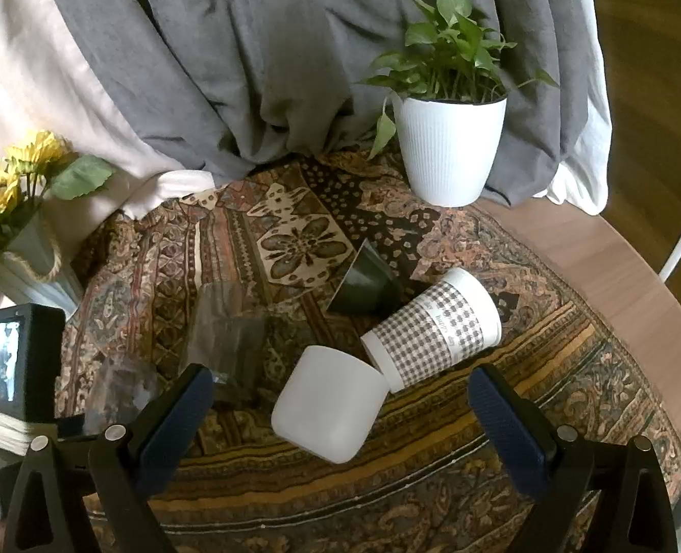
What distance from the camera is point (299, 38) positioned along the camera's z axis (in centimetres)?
28.4

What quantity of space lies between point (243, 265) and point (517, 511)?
376mm

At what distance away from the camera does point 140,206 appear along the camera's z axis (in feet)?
1.461

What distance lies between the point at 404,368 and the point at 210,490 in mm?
185

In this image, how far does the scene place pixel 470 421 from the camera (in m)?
0.212

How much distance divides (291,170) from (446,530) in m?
0.494

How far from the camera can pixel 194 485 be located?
0.644ft

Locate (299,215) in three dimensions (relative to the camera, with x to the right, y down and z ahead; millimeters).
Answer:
(-55, -84, 423)

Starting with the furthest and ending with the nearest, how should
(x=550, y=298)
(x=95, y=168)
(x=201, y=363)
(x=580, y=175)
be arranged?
(x=580, y=175), (x=95, y=168), (x=550, y=298), (x=201, y=363)

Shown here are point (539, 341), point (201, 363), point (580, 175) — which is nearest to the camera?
point (201, 363)

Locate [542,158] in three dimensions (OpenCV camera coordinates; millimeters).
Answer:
(266, -154, 330)

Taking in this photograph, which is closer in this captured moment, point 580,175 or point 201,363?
point 201,363

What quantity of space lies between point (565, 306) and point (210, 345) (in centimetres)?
33.7

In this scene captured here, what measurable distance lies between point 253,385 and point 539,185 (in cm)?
42.3

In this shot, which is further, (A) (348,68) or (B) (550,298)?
(A) (348,68)

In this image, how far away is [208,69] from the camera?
308 mm

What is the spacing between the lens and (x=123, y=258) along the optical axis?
1.382 ft

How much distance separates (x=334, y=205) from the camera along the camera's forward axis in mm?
430

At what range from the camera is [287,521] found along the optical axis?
0.578ft

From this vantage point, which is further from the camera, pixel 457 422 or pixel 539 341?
pixel 539 341

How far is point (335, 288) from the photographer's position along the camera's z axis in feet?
1.073

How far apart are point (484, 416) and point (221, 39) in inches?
17.19

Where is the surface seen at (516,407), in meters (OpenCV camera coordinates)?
(0.052, 0.038, 0.076)
